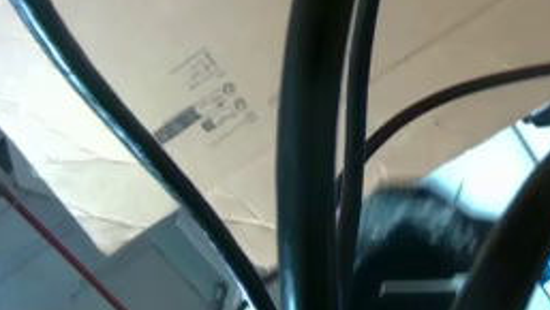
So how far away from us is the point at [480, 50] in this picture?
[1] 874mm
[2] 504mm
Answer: 1
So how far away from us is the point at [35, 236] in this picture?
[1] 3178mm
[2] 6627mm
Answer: 1
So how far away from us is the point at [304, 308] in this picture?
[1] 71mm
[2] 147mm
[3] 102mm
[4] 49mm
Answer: 1
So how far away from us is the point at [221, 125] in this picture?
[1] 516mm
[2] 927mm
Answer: 2
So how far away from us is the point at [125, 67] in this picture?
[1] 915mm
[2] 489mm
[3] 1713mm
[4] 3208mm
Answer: 1
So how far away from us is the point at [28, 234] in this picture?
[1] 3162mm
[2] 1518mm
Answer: 1
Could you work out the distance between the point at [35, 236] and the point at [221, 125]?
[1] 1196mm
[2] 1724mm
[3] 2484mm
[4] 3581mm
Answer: 3
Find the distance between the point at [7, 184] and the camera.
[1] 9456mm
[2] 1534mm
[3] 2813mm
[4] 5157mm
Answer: 3
